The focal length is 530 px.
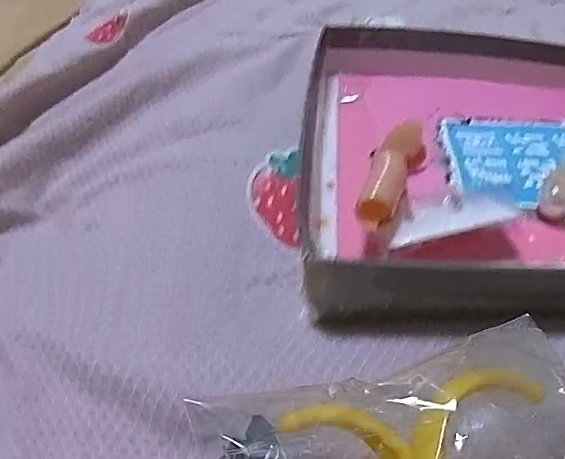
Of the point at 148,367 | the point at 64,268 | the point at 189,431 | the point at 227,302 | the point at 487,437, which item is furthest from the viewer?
the point at 64,268

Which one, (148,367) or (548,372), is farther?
(148,367)

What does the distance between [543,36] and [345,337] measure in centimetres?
38.0

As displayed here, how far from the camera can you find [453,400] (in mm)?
105

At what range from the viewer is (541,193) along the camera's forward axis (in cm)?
25.7

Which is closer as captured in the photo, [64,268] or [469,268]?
[469,268]

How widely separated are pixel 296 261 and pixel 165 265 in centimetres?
6.4

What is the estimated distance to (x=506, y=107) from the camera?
34.3cm

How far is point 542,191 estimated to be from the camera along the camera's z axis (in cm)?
25.8

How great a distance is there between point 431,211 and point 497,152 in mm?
83

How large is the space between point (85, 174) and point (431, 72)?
25.0 cm

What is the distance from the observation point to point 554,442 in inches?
3.79

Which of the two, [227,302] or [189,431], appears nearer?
[189,431]

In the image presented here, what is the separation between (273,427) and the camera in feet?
0.329

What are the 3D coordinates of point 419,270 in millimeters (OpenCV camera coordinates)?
(53, 16, 199)

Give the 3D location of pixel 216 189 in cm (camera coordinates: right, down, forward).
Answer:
(-3.7, -2.2, 29.0)

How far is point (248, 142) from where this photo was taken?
1.037ft

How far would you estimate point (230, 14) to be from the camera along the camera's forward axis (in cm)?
46.1

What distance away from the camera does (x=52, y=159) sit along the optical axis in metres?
0.317

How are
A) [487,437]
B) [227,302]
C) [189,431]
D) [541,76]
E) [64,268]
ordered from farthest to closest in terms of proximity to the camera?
[541,76] → [64,268] → [227,302] → [189,431] → [487,437]

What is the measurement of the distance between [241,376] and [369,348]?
0.178 feet

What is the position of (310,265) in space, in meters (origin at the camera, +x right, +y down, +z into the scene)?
(0.011, 0.014, 0.204)

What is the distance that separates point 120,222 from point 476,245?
18.6cm
